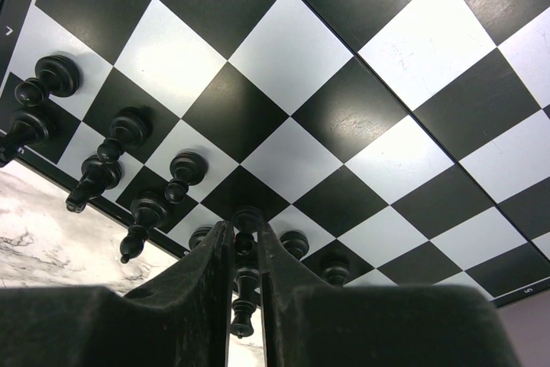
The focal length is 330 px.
Query: I need to line up with the board at (375, 116). How far sideways? Report lengths in inches. Answer in JSON. Use signs: + is left.
Result: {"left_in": -2.0}
Query: How far is the black pawn at (58, 80) laterally from where the fingertips are? Report lengths in inches. Answer in JSON. Use signs: + is left.
Result: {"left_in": 2.7}
Query: The black pawn at (58, 80) — how far ahead of the fingertips along the approach axis? Report lengths in inches. Answer in JSON.
Result: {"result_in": 1.1}
